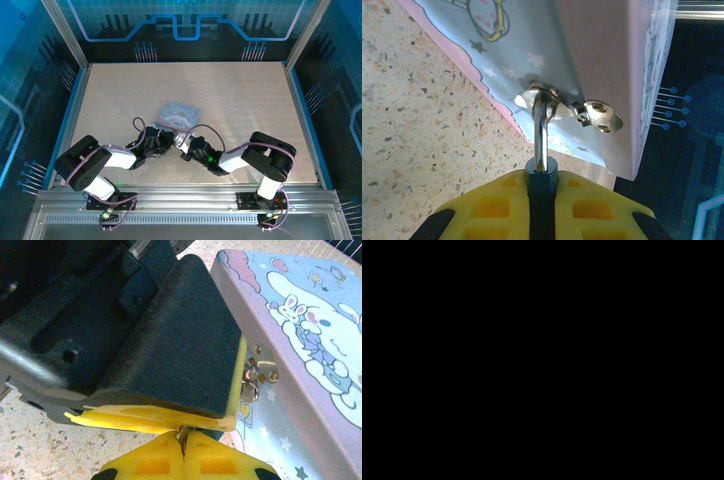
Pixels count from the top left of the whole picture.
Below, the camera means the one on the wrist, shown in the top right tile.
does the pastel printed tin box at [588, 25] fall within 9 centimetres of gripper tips yes
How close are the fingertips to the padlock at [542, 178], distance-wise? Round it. It's 1 inch.
